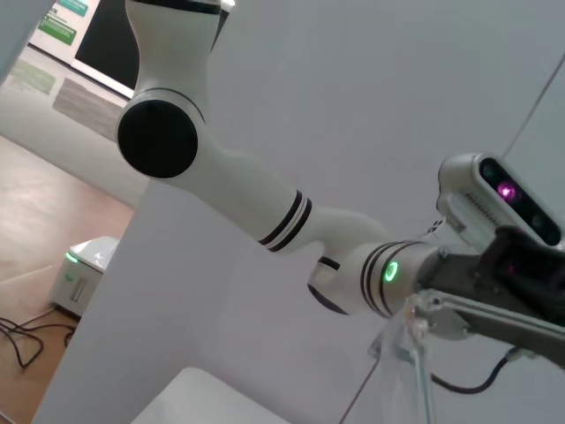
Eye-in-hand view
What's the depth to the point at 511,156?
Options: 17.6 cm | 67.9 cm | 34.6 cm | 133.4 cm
67.9 cm
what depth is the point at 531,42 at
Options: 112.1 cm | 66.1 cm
66.1 cm
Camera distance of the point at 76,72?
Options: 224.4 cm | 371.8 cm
371.8 cm
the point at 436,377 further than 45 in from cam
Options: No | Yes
No
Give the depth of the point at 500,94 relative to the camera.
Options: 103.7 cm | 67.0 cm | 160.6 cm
67.0 cm
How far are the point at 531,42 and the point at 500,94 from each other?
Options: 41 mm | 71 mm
71 mm
